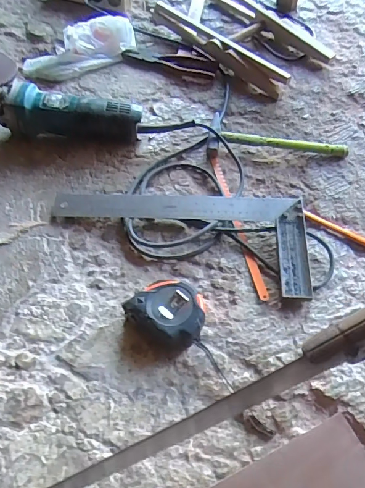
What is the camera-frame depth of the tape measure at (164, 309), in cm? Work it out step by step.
Edge pixels: (122, 308), (206, 308)
Physical span across the view ≈ 10.0 cm
Span in the image = 206 − 122 = 84 px
Focal length ≈ 410 px
Distance = focal length × physical span / span in the image = 410 × 10.0 / 84 = 48.8 cm
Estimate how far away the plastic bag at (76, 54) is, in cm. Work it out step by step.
Edge pixels: (22, 69), (133, 30)
Physical span across the view ≈ 23.2 cm
Span in the image = √((133 − 22)² + (69 − 30)²) = 118 px
Distance = focal length × physical span / span in the image = 410 × 23.2 / 118 = 80.6 cm
